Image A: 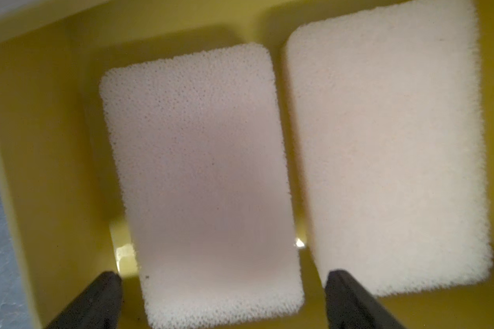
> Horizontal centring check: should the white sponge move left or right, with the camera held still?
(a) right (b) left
b
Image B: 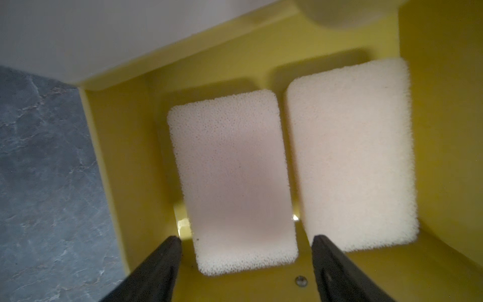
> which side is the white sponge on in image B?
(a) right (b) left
a
